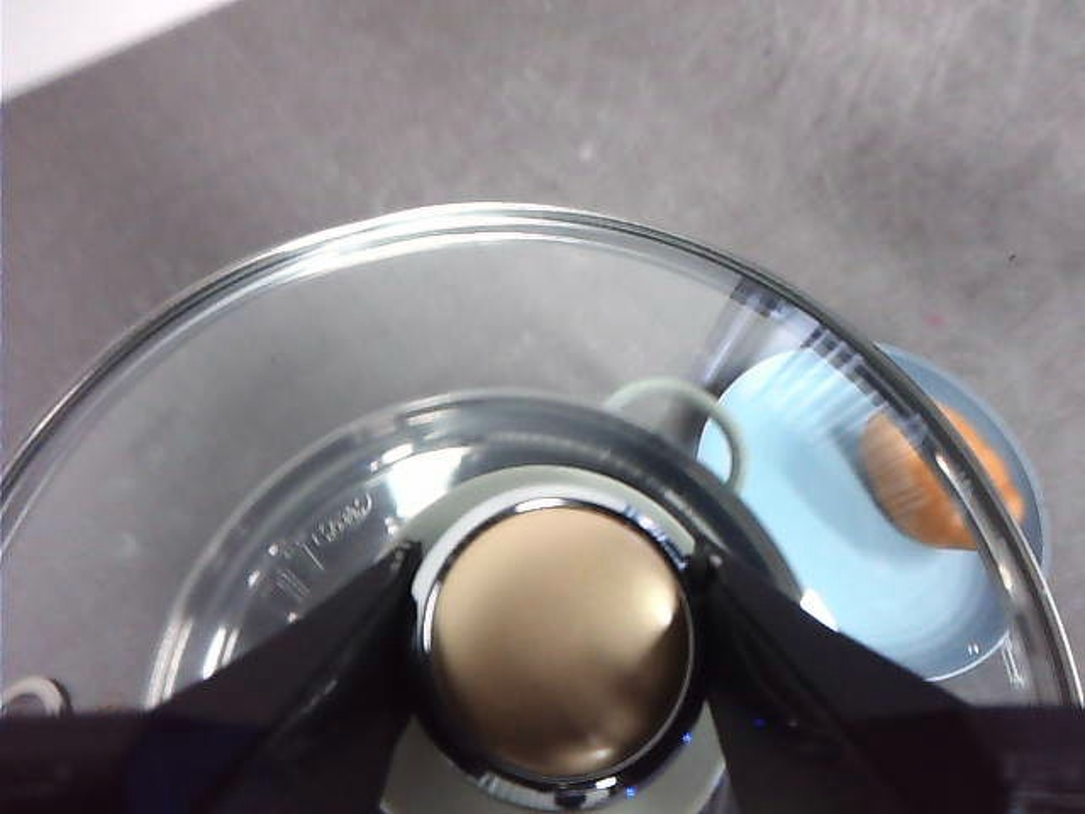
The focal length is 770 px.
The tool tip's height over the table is 29.4 cm.
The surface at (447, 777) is 29.8 cm above the table.
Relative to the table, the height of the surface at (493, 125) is 0.0 cm.
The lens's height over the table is 42.5 cm.
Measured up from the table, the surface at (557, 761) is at 31.5 cm.
